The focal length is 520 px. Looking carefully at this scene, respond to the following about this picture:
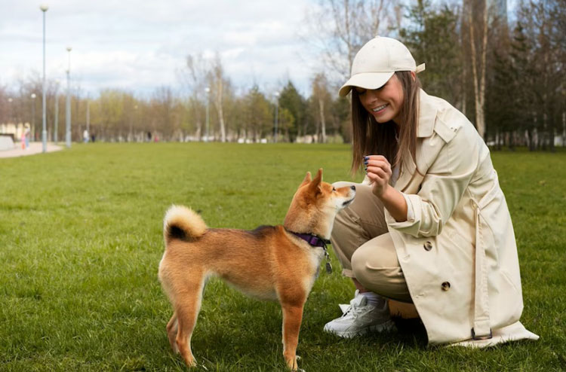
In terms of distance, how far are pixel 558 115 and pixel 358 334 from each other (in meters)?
39.4

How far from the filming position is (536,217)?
8234 millimetres

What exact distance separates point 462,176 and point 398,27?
1447 inches

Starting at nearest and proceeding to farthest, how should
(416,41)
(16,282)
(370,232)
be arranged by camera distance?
(370,232) → (16,282) → (416,41)

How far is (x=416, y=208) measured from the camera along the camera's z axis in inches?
116

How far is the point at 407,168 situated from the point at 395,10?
37.0 m

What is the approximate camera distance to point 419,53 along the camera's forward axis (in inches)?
1464

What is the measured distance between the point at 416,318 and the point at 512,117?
1534 inches

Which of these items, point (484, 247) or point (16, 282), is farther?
point (16, 282)

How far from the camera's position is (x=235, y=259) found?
2.93m

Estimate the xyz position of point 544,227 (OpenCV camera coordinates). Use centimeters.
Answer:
(367, 59, 735)

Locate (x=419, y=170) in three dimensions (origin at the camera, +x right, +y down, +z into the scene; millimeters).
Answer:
(815, -93, 3129)

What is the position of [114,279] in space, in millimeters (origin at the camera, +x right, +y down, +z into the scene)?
(-1477, 816, 4582)

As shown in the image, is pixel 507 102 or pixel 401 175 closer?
pixel 401 175

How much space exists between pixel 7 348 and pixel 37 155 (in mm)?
26908

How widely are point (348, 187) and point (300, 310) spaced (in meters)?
0.83

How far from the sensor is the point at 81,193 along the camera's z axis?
10828 mm

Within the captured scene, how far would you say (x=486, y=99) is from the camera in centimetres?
4091

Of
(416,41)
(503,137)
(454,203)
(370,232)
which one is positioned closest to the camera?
(454,203)

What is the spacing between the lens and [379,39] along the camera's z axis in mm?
3133

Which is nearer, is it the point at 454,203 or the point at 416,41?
the point at 454,203

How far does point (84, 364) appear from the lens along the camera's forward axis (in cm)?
297

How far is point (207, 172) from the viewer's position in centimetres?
1750
